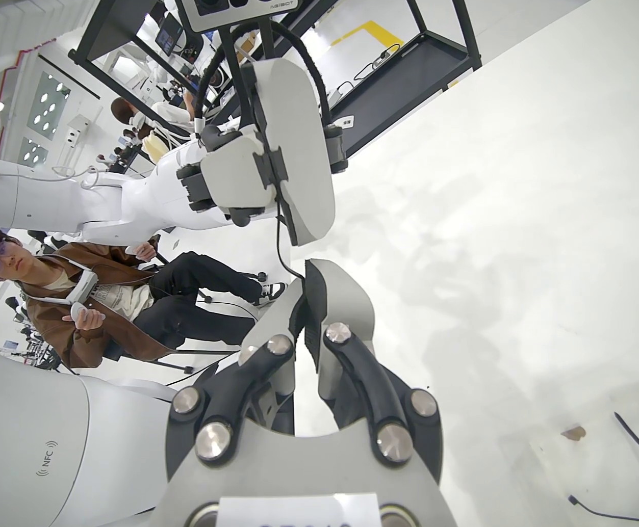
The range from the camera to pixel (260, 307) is 122.1 cm.
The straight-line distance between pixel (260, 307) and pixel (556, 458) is 116.8 cm.
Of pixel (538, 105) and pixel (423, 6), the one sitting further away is pixel (423, 6).
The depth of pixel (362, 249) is 32.2 cm.
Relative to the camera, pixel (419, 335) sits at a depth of 23.8 cm.
